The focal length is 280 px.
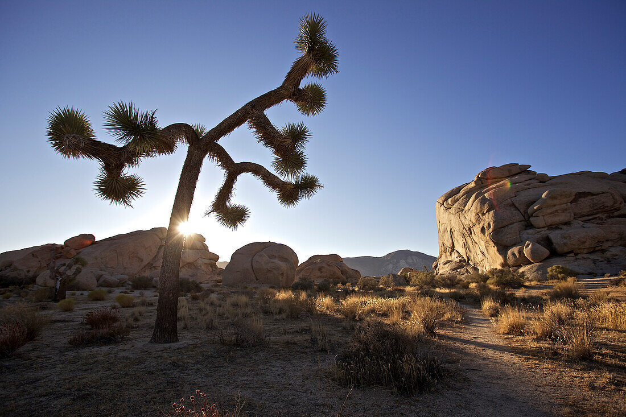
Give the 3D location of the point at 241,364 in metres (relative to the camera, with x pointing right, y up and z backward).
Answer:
(-1.27, -2.75, -5.02)

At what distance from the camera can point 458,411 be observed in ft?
10.7

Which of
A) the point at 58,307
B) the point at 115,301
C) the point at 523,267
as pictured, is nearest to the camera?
the point at 58,307

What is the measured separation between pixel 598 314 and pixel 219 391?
8.59m

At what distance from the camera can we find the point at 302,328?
7.70 m

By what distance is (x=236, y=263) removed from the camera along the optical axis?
24750mm

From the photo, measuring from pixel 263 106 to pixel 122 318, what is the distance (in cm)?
815

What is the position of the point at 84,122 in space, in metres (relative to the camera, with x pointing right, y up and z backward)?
(-5.23, 1.97, -6.52)

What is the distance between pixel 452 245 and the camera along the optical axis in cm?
3578

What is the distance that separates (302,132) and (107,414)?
7.75m

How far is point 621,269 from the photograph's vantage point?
19.4m

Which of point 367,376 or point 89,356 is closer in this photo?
point 367,376

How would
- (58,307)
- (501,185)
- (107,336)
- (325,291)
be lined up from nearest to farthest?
1. (107,336)
2. (58,307)
3. (325,291)
4. (501,185)

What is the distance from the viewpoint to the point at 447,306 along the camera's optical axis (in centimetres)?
900

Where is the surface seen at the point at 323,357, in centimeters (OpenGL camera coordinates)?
(20, -280, -535)

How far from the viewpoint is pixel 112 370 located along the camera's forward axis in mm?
4656

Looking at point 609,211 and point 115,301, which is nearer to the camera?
point 115,301

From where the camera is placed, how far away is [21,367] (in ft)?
15.7

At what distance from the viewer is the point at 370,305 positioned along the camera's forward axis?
9.79 m

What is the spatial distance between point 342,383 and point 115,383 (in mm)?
3297

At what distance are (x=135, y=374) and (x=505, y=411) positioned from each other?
5.17m

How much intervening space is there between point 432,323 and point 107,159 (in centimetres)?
836
